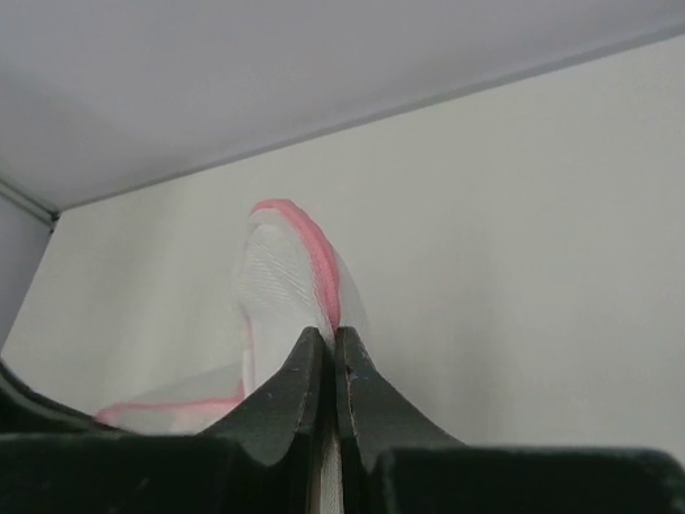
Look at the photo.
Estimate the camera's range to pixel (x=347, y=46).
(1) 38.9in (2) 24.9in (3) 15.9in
2
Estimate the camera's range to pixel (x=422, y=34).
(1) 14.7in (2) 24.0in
2
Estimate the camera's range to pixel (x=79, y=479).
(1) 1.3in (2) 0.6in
1
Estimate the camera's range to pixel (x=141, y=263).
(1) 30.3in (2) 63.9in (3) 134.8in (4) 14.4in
1
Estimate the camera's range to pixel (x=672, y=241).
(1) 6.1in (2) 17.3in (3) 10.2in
2
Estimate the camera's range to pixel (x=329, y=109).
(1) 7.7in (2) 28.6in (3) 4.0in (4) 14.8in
2
